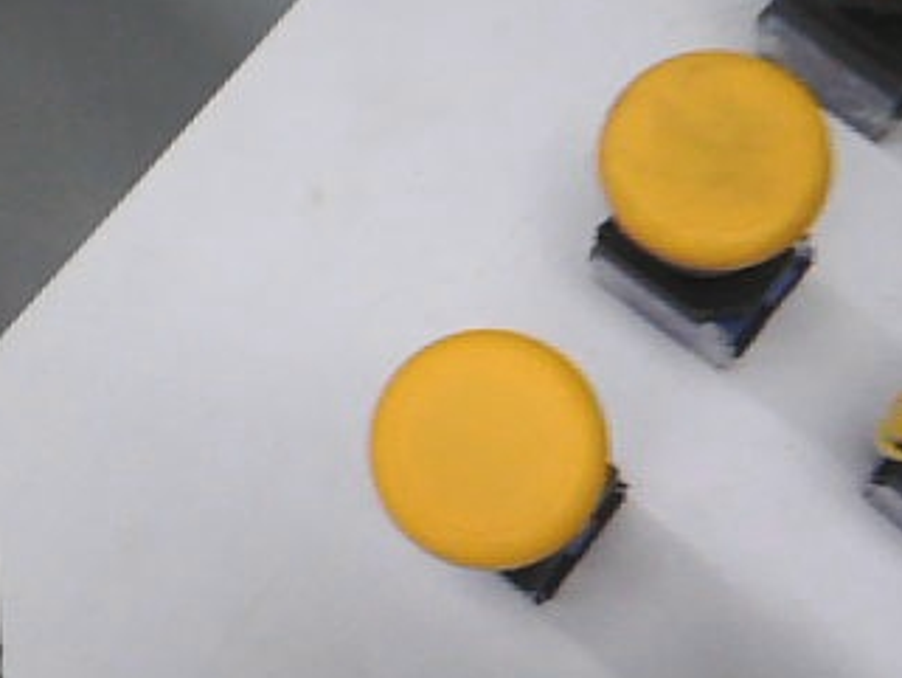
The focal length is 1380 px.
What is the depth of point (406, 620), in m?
0.28
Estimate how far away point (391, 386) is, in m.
0.22
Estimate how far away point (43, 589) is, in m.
0.29
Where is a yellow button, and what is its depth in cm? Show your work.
Pixel: (490, 429)
Edge pixels: (372, 450), (608, 450)
Apparent size = 608 - 372 = 236 px
Physical size ≈ 3.7 cm
Depth = focal length · physical size / apparent size = 1380 · 3.7 / 236 = 21.6 cm
